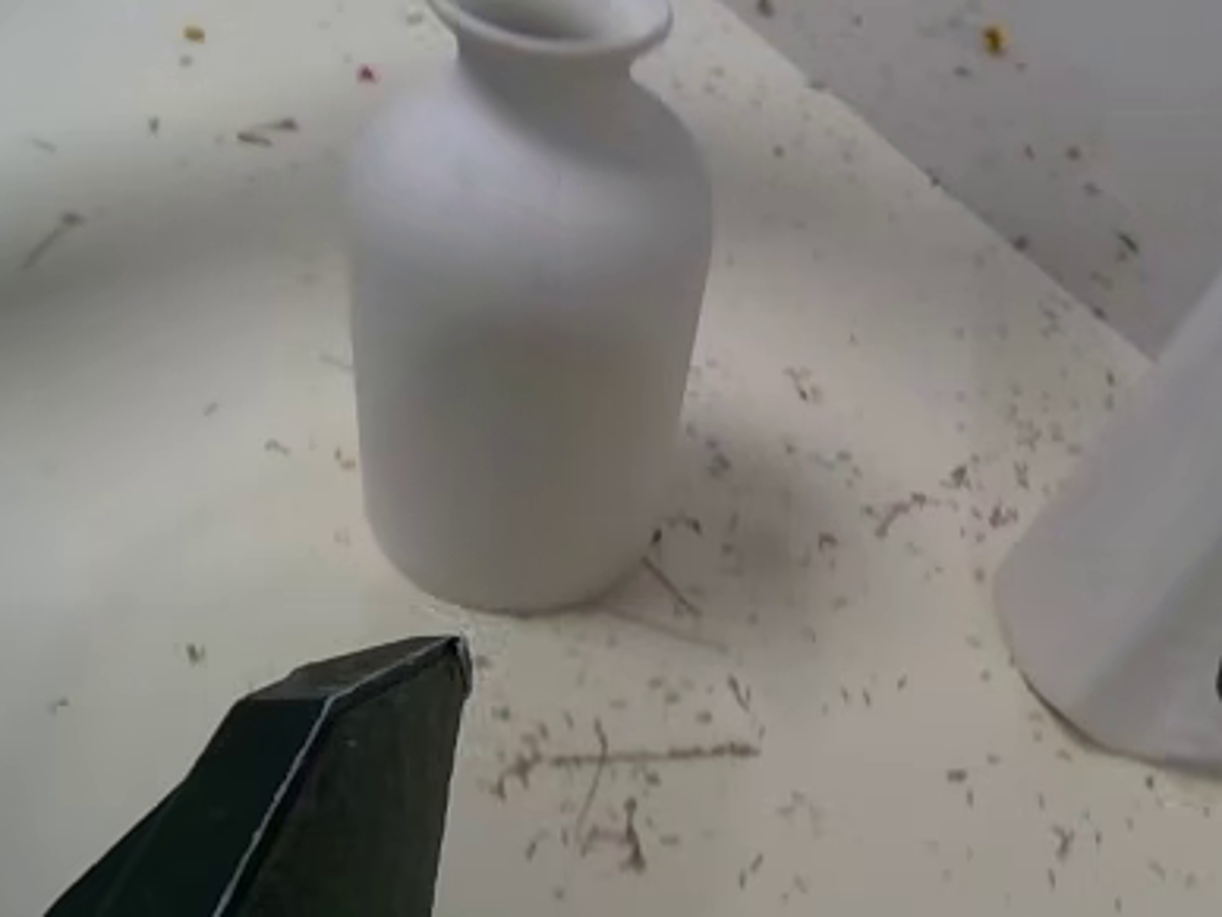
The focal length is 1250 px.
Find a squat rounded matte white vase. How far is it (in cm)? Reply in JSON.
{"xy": [527, 193], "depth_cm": 22.6}
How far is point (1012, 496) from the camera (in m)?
0.370
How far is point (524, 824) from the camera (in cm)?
26.4
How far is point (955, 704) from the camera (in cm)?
31.3
